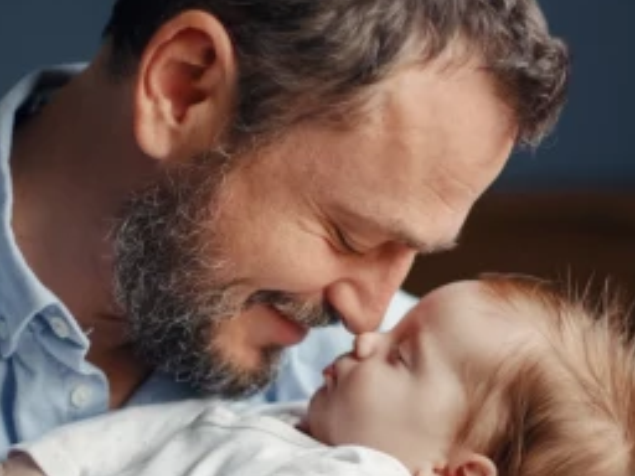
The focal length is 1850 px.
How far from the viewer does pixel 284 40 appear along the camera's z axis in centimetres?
146

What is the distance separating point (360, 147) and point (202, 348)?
21cm

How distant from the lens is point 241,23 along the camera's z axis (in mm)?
1485

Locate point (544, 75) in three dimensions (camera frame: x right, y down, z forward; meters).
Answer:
(0.18, -0.13, 1.50)

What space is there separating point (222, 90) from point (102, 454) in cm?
30

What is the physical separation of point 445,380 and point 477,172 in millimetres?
176

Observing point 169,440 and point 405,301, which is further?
point 405,301

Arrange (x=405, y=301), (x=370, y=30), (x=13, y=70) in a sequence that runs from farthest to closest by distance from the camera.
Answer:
(x=13, y=70) > (x=405, y=301) > (x=370, y=30)

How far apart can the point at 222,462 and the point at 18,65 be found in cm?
164

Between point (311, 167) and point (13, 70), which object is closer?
point (311, 167)

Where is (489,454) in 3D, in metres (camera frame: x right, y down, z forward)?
(0.14, 0.18, 1.53)

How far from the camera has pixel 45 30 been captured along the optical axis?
2.97 metres

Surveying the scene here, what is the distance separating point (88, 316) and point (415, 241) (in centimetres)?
28

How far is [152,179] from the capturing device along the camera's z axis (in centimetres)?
150

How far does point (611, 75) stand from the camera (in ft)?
9.57

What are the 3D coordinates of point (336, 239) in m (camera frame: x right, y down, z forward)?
(0.02, 0.00, 1.51)

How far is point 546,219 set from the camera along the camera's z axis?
286 cm

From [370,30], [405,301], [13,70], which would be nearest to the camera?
[370,30]

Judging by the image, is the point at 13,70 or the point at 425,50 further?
the point at 13,70

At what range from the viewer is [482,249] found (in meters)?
2.85

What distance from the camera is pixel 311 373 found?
1756mm

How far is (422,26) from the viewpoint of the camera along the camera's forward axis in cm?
146

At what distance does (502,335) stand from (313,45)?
29 centimetres
